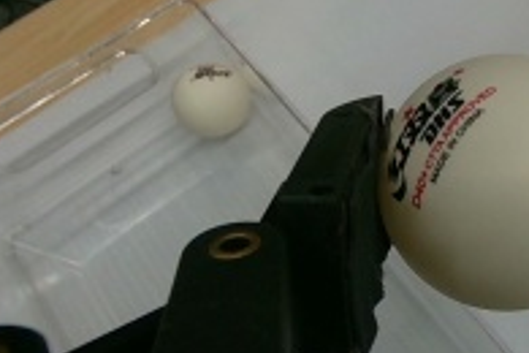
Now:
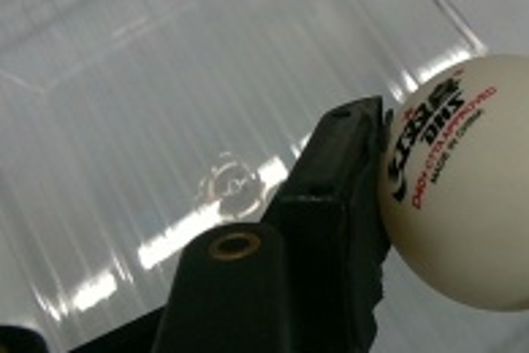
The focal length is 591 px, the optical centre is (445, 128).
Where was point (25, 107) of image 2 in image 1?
[81, 284]
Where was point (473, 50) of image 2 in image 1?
hidden
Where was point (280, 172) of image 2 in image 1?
hidden
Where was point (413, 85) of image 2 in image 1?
hidden
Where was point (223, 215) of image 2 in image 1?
hidden
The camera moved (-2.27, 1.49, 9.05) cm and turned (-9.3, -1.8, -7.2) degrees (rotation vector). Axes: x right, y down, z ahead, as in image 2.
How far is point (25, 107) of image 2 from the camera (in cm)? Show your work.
Match in image 1: (81, 284)
Lens distortion: small
Without the rotation = (81, 284) rotated by (9.3, 1.8, 7.2) degrees = (104, 140)
Shift in x = 104 - 25 = 79 px
Pixels from centre = 104 - 445 = -341 px
Depth = (focal length * move right - pixels from centre * move ahead) / shift = (591 * (-2.27) - (-341) * 9.05) / 79 = (-1341.57 - (-3086.05)) / 79 = 1744.48 / 79 = 22.1 cm
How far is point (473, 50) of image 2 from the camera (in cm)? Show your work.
Match in image 1: hidden, so can't triangulate
Depth by eye ≈ 22.7 cm
